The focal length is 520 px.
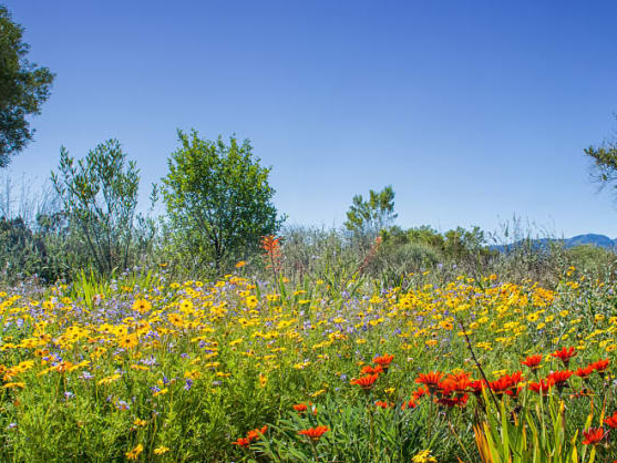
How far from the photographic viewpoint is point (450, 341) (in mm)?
4273

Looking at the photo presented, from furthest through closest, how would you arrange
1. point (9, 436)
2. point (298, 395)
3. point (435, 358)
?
point (435, 358)
point (298, 395)
point (9, 436)

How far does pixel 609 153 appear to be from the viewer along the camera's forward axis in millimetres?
13604

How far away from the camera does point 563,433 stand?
1.93 meters

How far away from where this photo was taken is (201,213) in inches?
496

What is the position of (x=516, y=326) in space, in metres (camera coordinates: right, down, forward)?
(1.71, 0.78, 4.17)

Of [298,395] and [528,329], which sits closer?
[298,395]

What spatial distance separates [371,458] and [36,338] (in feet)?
7.02

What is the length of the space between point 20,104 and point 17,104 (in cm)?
19

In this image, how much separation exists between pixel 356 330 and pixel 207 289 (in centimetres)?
253

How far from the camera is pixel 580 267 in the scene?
10419mm

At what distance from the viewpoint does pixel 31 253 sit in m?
11.0

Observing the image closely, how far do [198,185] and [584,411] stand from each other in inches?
442

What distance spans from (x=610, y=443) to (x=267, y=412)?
1.84 meters

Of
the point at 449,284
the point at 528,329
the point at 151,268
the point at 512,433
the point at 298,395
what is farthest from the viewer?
the point at 151,268

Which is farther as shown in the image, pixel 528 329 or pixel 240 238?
pixel 240 238

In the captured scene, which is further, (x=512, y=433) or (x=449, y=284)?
(x=449, y=284)

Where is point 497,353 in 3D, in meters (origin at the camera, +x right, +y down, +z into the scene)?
(1.61, 1.04, 4.34)

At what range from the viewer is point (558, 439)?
1.92 m

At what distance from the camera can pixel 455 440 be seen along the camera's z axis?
2.51 meters

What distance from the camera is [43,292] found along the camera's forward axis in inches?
278

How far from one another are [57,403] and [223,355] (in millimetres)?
1042

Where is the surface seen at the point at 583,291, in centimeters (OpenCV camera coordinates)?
(291, 64, 534)
